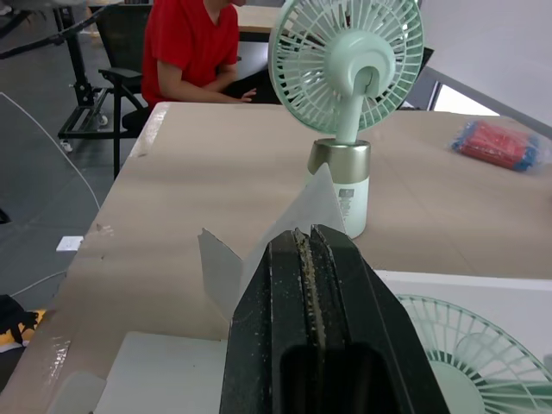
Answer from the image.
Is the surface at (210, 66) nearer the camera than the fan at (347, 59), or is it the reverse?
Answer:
fan at (347, 59)
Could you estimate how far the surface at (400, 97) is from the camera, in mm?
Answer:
325
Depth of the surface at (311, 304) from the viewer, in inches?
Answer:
2.5
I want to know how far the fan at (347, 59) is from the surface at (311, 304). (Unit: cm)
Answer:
25.8
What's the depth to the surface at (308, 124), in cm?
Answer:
32.5
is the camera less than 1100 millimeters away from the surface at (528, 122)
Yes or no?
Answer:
yes
